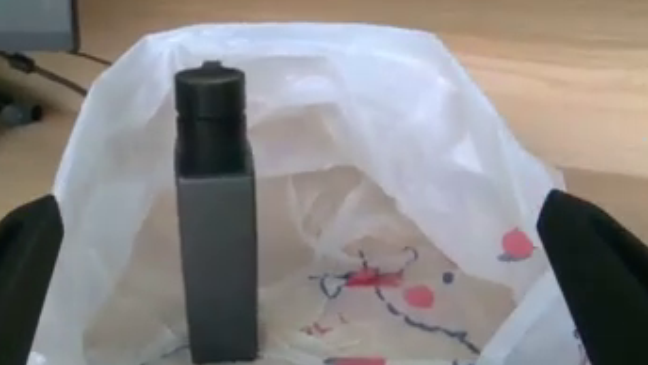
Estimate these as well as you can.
Prompt: How far away does the bottle @ column 217, row 222 sit from the point where this was shot? I need it in cm.
Response: 26.3 centimeters

Prompt: From the camera, how far is the bag @ column 486, row 239? I need it in cm.
Response: 33.9 centimeters

Prompt: Estimate the distance that separates the bag @ column 486, row 239 and the bottle @ column 217, row 222. I need it in cm.
Response: 15.5 centimeters

Prompt: between the spot at column 74, row 313 and the spot at column 443, row 266 which is further from camera
Response: the spot at column 443, row 266

Prompt: Please determine how far apart the spot at column 439, row 123 and the spot at column 236, row 279 are. I need it in cm.
Response: 14.7 centimeters

